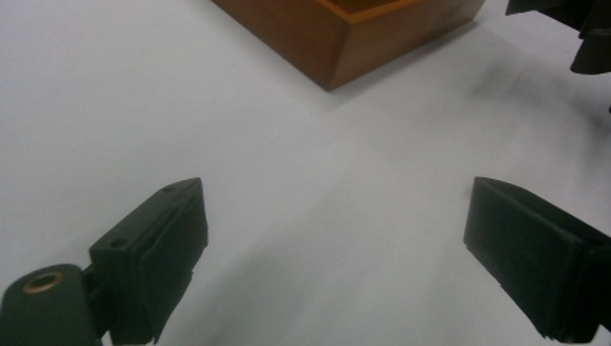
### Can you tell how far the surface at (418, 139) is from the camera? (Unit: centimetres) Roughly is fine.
21 centimetres

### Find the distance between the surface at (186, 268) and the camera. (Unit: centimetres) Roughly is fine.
8 centimetres

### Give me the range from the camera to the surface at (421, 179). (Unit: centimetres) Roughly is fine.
19 centimetres

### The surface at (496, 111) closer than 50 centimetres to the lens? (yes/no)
yes

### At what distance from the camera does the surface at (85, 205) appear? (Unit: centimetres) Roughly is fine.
13 centimetres

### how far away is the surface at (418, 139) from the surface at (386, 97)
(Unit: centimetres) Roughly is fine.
4 centimetres

